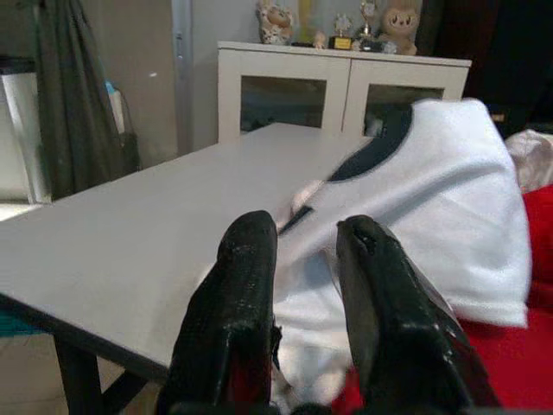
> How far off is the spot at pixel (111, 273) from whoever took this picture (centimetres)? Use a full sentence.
In camera coordinates, the spot at pixel (111, 273) has a depth of 25.4 centimetres.
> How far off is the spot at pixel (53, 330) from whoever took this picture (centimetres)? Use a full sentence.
In camera coordinates, the spot at pixel (53, 330) has a depth of 20.6 centimetres.
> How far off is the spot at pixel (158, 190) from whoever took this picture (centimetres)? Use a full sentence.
In camera coordinates, the spot at pixel (158, 190) has a depth of 41.3 centimetres.
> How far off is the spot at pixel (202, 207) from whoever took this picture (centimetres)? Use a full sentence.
In camera coordinates, the spot at pixel (202, 207) has a depth of 37.6 centimetres.
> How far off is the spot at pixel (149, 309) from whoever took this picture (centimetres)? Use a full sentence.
In camera coordinates, the spot at pixel (149, 309) has a depth of 22.0 centimetres.
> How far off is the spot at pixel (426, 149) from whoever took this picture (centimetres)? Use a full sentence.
In camera coordinates, the spot at pixel (426, 149) has a depth of 16.7 centimetres.
